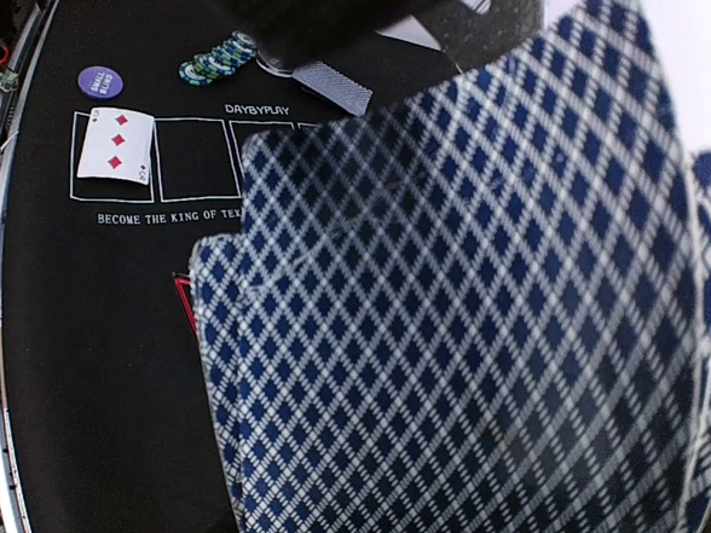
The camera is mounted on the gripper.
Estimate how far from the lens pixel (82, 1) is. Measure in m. 0.335 meters
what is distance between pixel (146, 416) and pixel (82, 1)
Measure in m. 0.451 meters
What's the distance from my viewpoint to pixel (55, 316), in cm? 21.8 centimeters
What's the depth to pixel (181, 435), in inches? 9.4 inches
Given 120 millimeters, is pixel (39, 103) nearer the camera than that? No
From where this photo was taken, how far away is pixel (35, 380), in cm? 19.3 centimeters
